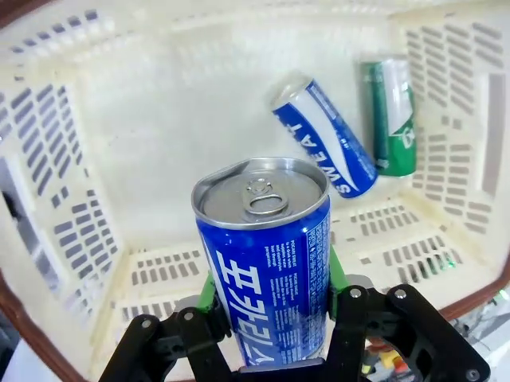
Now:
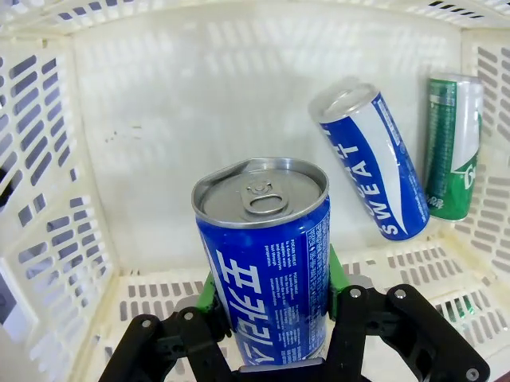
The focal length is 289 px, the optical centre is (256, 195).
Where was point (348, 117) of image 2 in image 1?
[289, 102]
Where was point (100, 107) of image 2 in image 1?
[103, 119]
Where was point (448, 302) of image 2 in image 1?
[405, 247]
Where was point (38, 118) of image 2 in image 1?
[59, 130]
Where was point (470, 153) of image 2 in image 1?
[405, 118]
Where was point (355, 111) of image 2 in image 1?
[295, 97]
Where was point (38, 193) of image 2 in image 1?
[63, 185]
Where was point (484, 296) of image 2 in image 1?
[441, 239]
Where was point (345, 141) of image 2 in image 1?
[291, 121]
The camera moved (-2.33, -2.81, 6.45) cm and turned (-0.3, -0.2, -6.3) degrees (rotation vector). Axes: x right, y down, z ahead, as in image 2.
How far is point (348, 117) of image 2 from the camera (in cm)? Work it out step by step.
In image 1: (289, 102)
Lens distortion: too large to triangulate
Estimated depth ≈ 18.5 cm
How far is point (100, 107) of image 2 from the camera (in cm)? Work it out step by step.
In image 1: (103, 119)
Lens distortion: too large to triangulate
Estimated depth ≈ 20.7 cm
